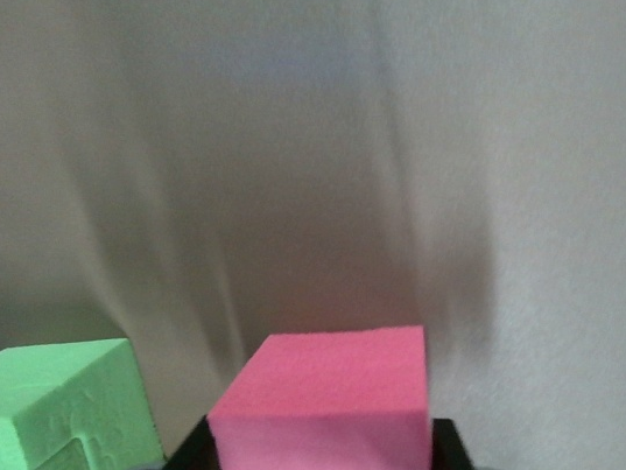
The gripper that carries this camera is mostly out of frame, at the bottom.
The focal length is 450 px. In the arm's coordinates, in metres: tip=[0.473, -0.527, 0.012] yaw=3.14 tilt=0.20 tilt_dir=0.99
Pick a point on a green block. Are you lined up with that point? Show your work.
Green block: at (63, 414)
Going straight down, the gripper lands at: (328, 449)
Error right in the picture ≈ -0.084 m
Error up in the picture ≈ 0.023 m
Picture right, in the arm's axes = (cos(yaw), sin(yaw)) = (cos(3.14), sin(3.14)) = (-1.000, 0.002)
Picture up, in the arm's axes = (-sin(yaw), cos(yaw)) = (-0.002, -1.000)
Move = error right × picture right + error up × picture up = -0.084 × (-1.000, 0.002) + 0.023 × (-0.002, -1.000) = (0.084, -0.023) m
Goal = tip + move = (0.473, -0.527) + (0.084, -0.023) = (0.557, -0.550) m
Length of the move = √(0.084² + (-0.023)²) = 0.087 m
Lined up (within 0.02 m)? 0.087 ≥ 0.02, so no
